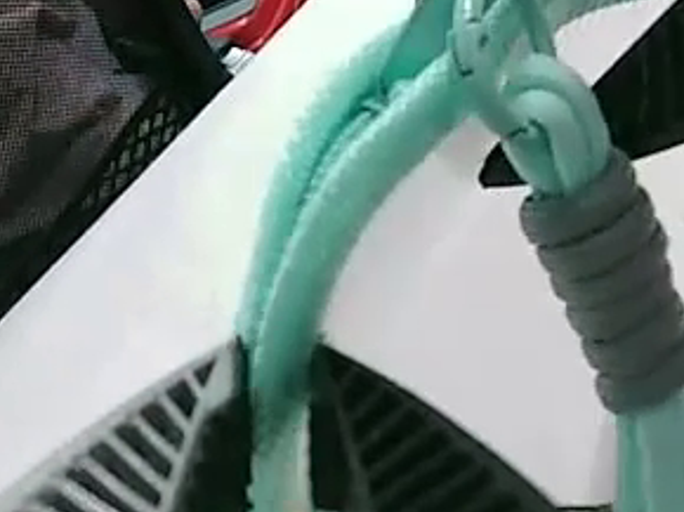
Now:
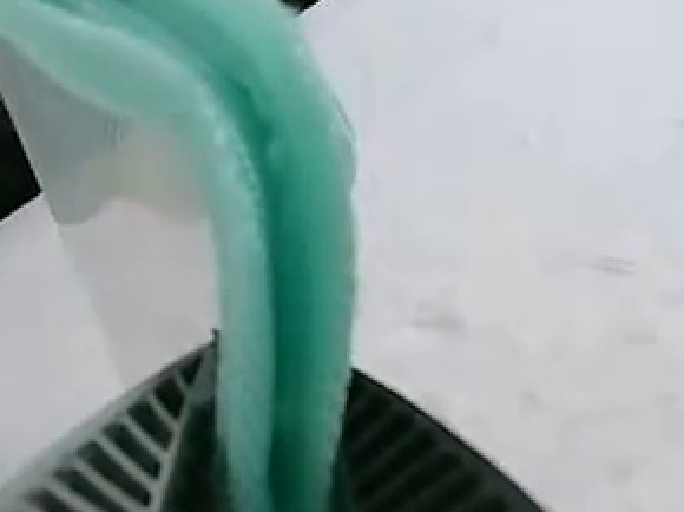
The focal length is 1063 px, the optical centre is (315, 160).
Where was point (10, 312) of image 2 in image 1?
out of view
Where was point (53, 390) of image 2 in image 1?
hidden
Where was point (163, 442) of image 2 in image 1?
on the gripper
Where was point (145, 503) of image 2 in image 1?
on the gripper
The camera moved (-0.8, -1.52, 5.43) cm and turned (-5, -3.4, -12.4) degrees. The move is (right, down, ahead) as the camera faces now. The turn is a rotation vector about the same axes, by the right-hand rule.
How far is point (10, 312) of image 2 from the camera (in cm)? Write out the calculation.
In image 1: out of view, so can't triangulate
Depth ~ 47.5 cm
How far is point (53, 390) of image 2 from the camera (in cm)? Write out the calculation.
In image 1: hidden, so can't triangulate
Depth ~ 42.3 cm
